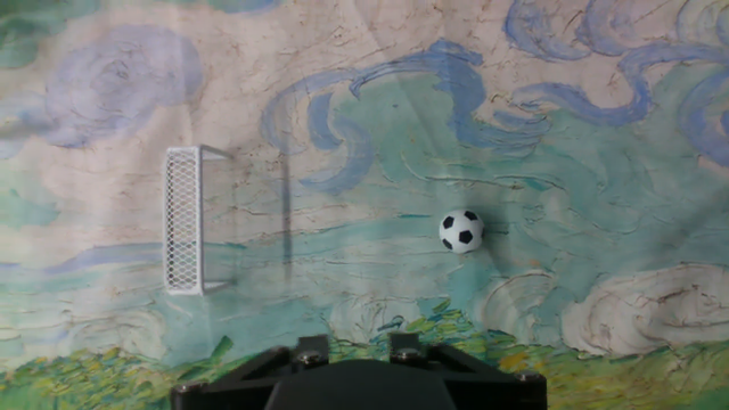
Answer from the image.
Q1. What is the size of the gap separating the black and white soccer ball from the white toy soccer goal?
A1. About 6.5 inches

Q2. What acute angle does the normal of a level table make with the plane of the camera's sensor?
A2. About 83 degrees

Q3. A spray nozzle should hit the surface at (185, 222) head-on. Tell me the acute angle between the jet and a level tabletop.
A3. About 83 degrees

